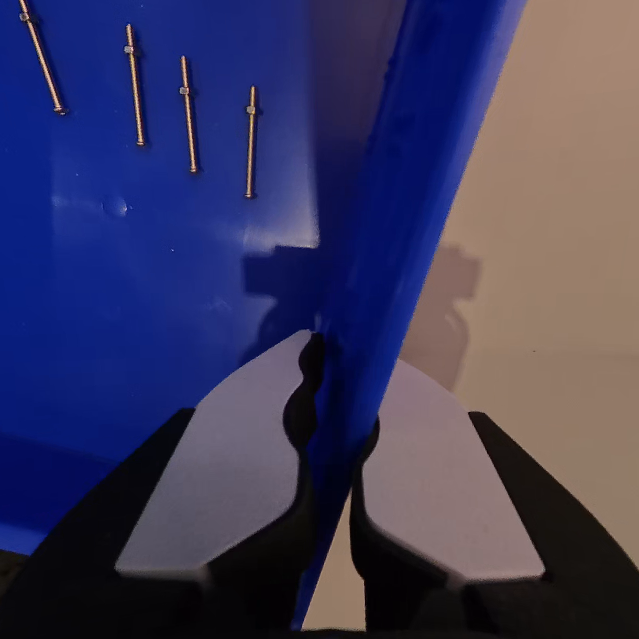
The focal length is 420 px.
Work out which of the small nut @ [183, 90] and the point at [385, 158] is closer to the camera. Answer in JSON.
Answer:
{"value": "point at [385, 158]"}
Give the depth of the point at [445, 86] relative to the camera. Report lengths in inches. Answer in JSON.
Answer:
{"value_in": 3.2}
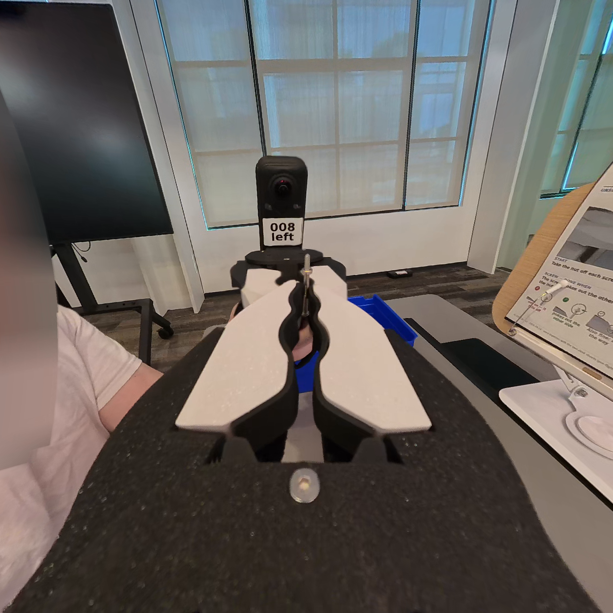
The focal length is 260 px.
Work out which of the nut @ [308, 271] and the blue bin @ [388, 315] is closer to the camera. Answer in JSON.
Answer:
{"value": "nut"}
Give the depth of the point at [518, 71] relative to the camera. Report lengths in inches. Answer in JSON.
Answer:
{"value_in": 95.3}
